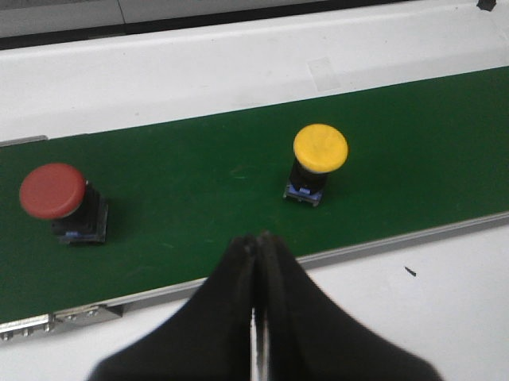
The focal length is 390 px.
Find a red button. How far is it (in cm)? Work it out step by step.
Location: (52, 190)
Opposite edges: (52, 163), (52, 218)
Apparent size = 218 - 163 = 55 px
Real size ≈ 3.7 cm
Distance = focal length * real size / apparent size = 390 * 3.7 / 55 = 26.2 cm
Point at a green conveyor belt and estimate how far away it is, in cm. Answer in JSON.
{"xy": [189, 184], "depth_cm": 33.0}
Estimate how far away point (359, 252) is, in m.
0.386
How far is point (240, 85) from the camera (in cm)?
45.9
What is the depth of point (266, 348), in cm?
8.7
